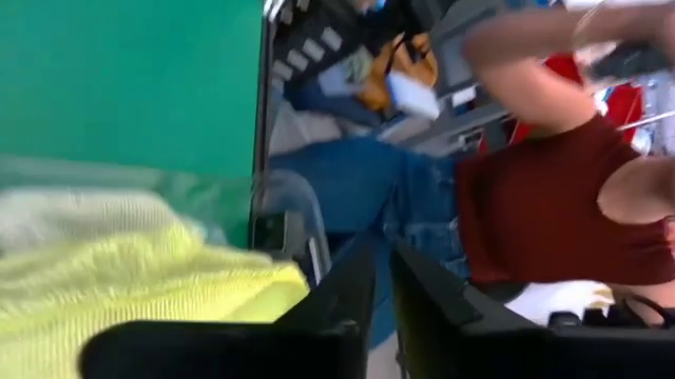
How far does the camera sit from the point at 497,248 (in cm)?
61.8

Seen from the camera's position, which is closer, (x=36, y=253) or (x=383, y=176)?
(x=36, y=253)

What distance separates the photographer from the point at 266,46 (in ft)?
1.433

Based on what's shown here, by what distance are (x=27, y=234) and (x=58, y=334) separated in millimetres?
52

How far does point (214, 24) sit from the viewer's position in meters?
0.376

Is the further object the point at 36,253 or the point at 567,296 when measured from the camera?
the point at 567,296

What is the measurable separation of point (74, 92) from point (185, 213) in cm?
12.0

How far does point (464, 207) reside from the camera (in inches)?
26.41

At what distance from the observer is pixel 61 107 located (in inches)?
9.47

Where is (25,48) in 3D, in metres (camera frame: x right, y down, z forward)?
(-0.217, -0.100, 0.234)

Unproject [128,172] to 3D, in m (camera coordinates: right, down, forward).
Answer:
(-0.166, -0.017, 0.265)

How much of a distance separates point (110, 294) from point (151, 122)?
0.184 meters

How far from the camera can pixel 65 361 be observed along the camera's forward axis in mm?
135

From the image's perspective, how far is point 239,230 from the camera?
13.08 inches

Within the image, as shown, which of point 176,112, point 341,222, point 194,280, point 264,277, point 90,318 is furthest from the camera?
point 341,222

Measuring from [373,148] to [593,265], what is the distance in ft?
1.457

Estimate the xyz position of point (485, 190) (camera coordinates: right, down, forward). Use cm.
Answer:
(27.2, -0.6, 63.9)

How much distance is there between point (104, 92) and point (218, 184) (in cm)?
11.7

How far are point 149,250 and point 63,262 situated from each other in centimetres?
3.5

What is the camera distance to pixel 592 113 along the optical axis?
1.785 ft

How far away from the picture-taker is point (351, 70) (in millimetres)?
1015

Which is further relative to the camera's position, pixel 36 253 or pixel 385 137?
pixel 385 137

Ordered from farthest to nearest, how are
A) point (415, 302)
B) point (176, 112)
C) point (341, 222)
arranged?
point (341, 222) → point (176, 112) → point (415, 302)
